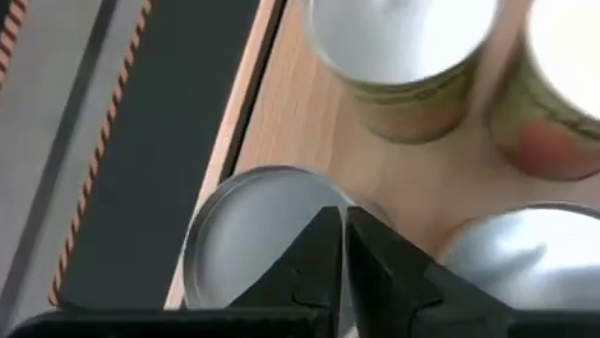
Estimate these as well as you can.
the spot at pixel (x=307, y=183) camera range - 134 mm
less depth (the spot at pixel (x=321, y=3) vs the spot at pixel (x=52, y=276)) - the spot at pixel (x=321, y=3)
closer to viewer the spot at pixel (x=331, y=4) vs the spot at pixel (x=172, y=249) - the spot at pixel (x=331, y=4)
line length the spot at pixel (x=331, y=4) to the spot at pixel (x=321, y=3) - 4 mm
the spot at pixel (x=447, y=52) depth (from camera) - 126 mm
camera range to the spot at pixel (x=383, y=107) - 158 mm
